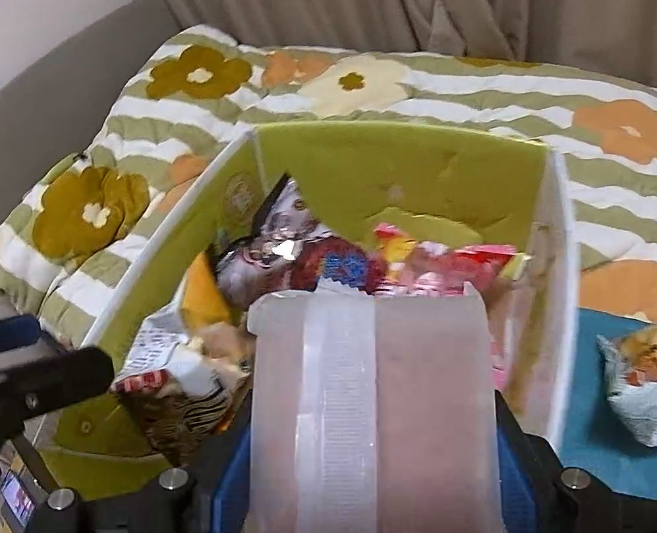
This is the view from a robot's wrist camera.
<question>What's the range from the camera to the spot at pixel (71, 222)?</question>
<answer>approximately 758 mm</answer>
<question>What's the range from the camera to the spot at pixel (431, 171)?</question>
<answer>approximately 301 mm</answer>
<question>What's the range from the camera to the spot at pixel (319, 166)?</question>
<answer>approximately 335 mm</answer>
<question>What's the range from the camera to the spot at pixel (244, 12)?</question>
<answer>approximately 1204 mm</answer>
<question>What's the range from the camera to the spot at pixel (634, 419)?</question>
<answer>approximately 173 mm</answer>
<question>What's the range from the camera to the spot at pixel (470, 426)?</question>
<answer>approximately 89 mm</answer>
